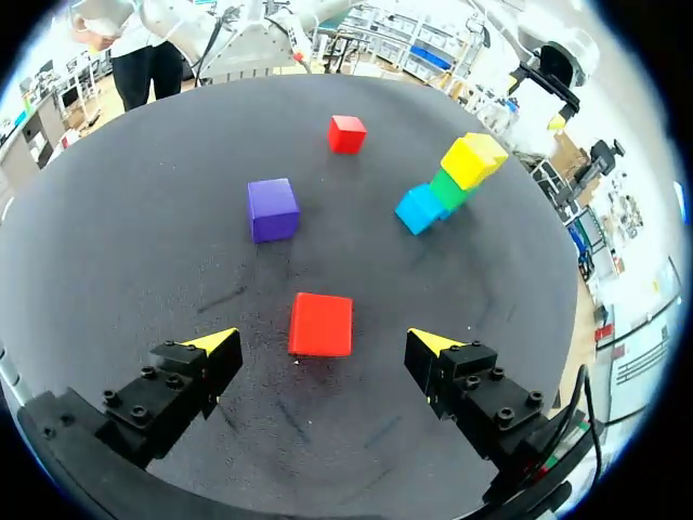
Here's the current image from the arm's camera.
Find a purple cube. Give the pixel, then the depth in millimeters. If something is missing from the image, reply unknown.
272,209, 132 millimetres
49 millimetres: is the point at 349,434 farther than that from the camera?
yep
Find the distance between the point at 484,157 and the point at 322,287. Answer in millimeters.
151 millimetres
